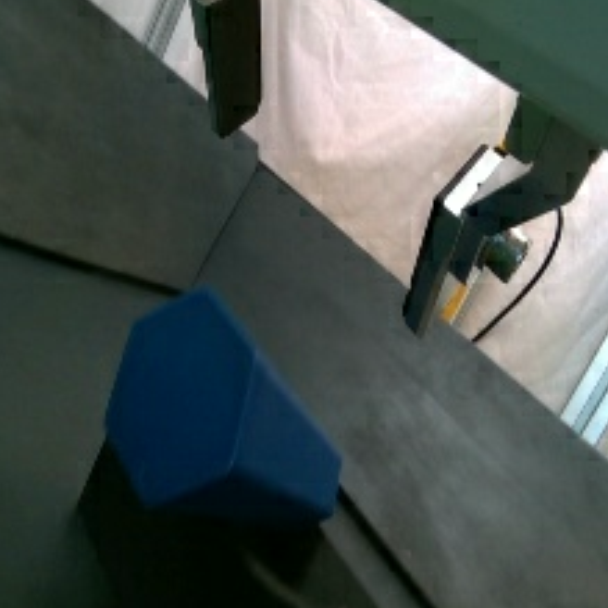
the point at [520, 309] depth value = 54 centimeters
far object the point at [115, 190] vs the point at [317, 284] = the point at [317, 284]
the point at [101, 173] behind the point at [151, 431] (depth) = 28 centimeters
